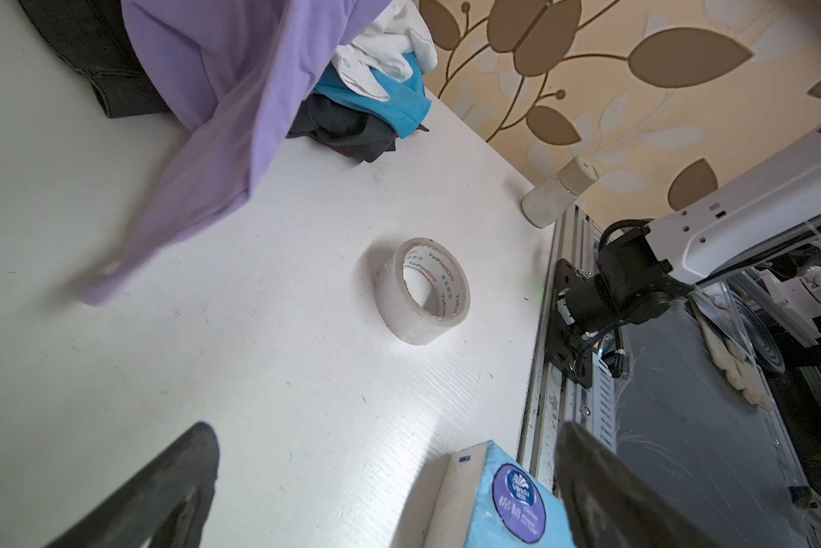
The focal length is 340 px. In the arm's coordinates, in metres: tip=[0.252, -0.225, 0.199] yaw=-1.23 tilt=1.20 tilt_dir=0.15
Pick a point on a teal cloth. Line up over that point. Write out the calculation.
Teal cloth: at (404, 111)
Going straight down, the gripper lands at: (258, 505)
Error right in the picture ≈ 0.070 m
Error up in the picture ≈ 0.353 m
Picture right, in the arm's axes = (cos(yaw), sin(yaw)) = (cos(-1.23), sin(-1.23)) = (0.334, -0.942)
Picture up, in the arm's axes = (-sin(yaw), cos(yaw)) = (0.942, 0.334)
Move = error right × picture right + error up × picture up = 0.070 × (0.334, -0.942) + 0.353 × (0.942, 0.334) = (0.356, 0.052) m
New position = tip + move = (0.252, -0.225) + (0.356, 0.052) = (0.608, -0.173) m
Length of the move = √(0.356² + 0.052²) = 0.360 m
Lined up before moving (within 0.02 m)? 0.360 ≥ 0.02, so no
